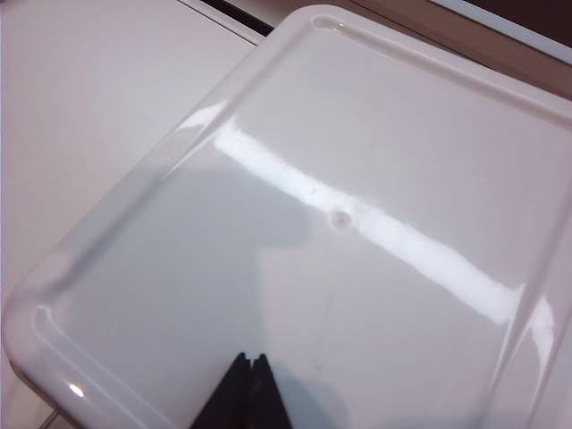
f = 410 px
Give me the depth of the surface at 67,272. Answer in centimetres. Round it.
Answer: ~13 centimetres.
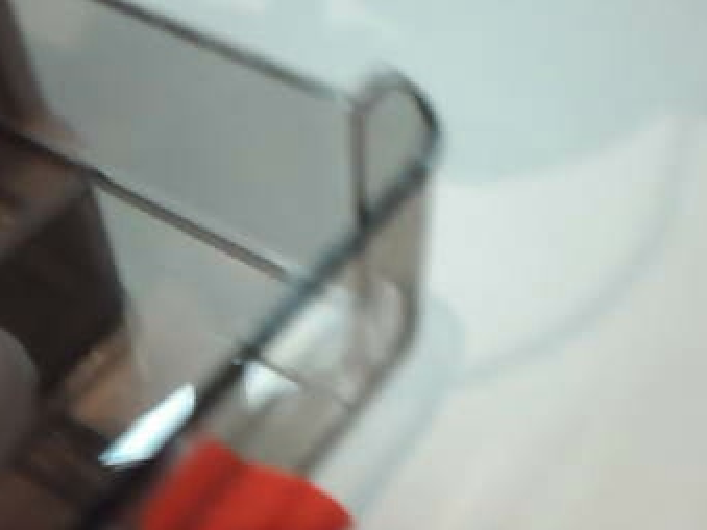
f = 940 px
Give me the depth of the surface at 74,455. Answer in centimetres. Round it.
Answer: ~21 centimetres.
